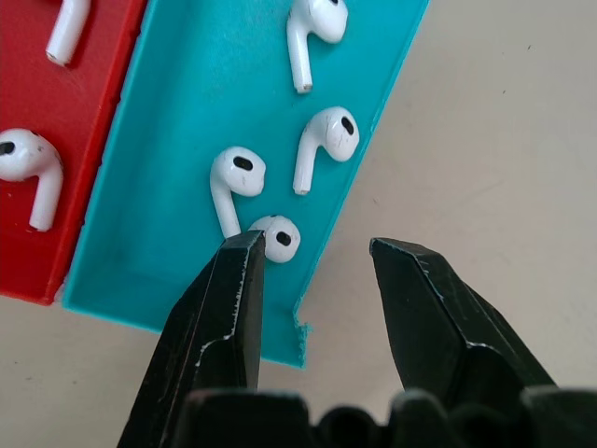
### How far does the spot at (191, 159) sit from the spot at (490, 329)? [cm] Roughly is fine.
10cm

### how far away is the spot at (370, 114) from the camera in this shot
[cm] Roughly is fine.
13cm

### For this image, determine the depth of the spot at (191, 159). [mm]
122mm

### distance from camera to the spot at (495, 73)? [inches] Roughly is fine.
5in

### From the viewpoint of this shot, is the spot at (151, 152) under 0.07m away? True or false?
False

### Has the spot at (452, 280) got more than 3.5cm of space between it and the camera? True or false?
True

